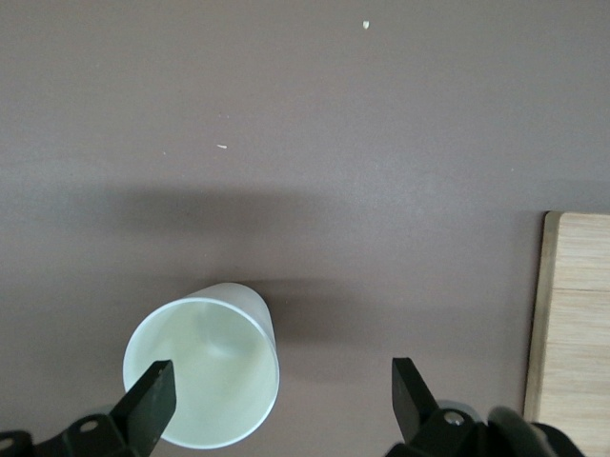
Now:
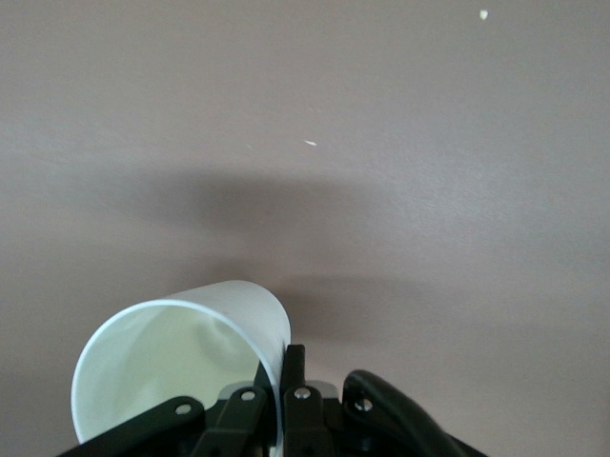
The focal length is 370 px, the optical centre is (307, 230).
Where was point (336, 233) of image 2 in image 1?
[254, 228]
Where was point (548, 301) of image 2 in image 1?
[445, 272]
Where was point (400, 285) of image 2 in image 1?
[316, 270]
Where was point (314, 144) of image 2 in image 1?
[225, 147]
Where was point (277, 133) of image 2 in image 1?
[190, 139]
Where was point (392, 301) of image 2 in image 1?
[310, 286]
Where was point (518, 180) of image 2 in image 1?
[409, 168]
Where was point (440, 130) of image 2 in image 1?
[339, 128]
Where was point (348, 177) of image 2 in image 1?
[259, 176]
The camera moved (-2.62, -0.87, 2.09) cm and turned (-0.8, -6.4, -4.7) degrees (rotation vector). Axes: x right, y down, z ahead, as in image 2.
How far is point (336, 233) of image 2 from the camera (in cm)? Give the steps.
Match in image 1: (254, 228)
Lens distortion: small
With the camera's turn undone = (254, 228) rotated by (0.8, 6.4, 4.7) degrees = (296, 220)
Parallax in x = 296 - 336 = -40 px
Pixels from centre = 296 - 307 = -11 px
Depth = (focal length * move right - pixels from centre * move ahead) / parallax = (370 * (-2.62) - (-11) * 2.09) / (-40) = (-969.4 - (-22.99)) / (-40) = -946.41 / (-40) = 23.7 cm
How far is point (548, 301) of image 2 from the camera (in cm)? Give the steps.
Match in image 1: (445, 272)
Lens distortion: small
With the camera's turn undone = (445, 272) rotated by (0.8, 6.4, 4.7) degrees = (490, 282)
Parallax in x = 490 - 548 = -58 px
Pixels from centre = 490 - 307 = 183 px
Depth = (focal length * move right - pixels from centre * move ahead) / parallax = (370 * (-2.62) - 183 * 2.09) / (-58) = (-969.4 - 382.47) / (-58) = -1351.87 / (-58) = 23.3 cm
